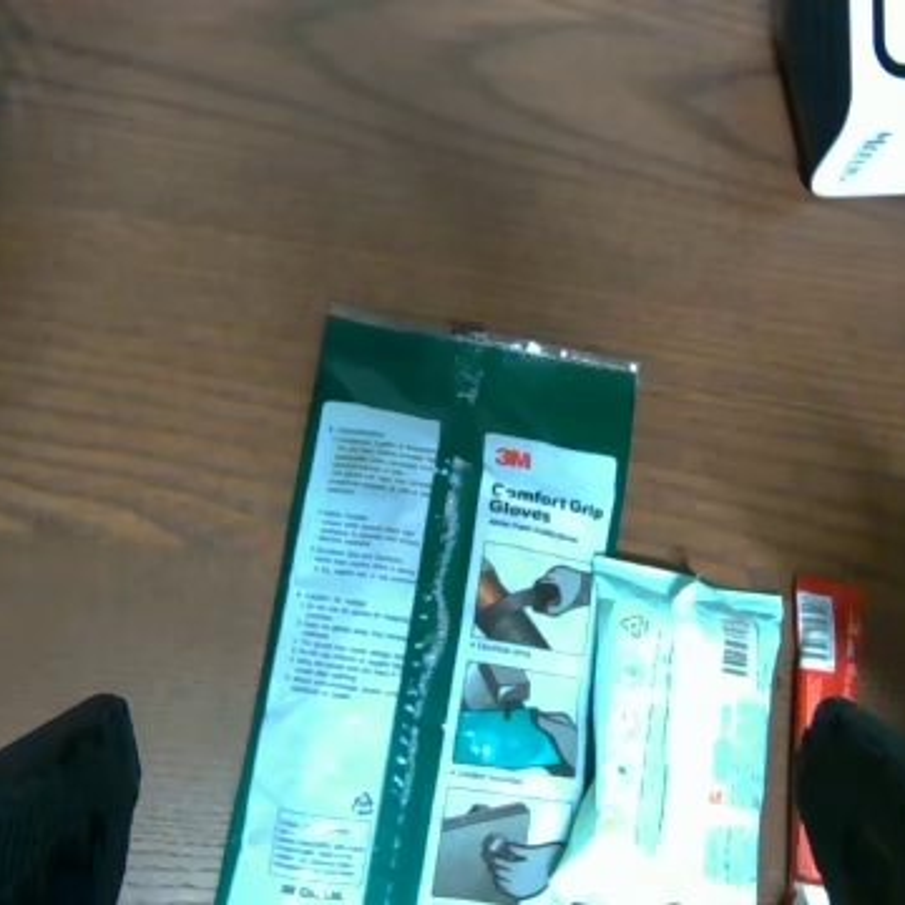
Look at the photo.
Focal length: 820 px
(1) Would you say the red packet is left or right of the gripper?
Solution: Right
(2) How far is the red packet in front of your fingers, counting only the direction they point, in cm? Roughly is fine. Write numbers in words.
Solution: Twenty-two centimetres
